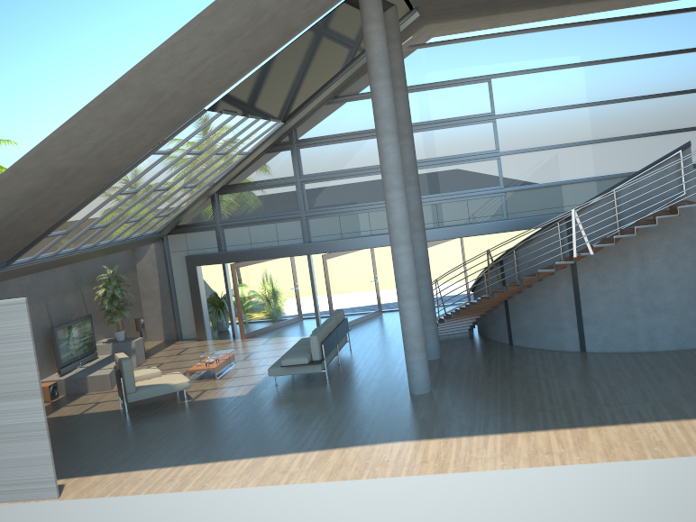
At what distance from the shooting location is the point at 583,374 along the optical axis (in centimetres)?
1334

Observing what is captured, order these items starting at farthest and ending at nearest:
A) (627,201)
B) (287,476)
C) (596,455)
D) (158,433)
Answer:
(158,433) > (627,201) > (287,476) > (596,455)

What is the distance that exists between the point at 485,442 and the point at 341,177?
1024 centimetres

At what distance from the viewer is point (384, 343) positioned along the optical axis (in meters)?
18.0

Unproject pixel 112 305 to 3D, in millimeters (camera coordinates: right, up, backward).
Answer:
(-5586, -1040, -19290)

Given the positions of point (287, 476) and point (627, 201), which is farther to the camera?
point (627, 201)

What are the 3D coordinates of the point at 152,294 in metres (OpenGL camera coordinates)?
(-5.32, -0.90, -22.13)

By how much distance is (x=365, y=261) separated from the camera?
2117 centimetres

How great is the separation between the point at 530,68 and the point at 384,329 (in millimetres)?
7190

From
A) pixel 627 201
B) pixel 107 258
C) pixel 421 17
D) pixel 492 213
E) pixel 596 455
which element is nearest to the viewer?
pixel 596 455

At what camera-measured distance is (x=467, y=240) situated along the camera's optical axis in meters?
38.4

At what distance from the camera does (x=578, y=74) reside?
18.7 meters

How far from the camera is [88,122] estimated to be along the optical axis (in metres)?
10.8

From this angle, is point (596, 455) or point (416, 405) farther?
point (416, 405)

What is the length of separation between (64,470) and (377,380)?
5.49m

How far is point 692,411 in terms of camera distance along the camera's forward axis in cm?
1087

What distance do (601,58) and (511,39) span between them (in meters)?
2.21

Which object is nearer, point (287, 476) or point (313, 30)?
point (287, 476)

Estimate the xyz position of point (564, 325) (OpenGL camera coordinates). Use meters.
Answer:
(4.07, -1.22, -14.92)

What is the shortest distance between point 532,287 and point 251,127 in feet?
22.0

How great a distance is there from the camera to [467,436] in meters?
11.2

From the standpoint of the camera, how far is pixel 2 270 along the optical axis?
14483 millimetres

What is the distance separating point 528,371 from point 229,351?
687 centimetres
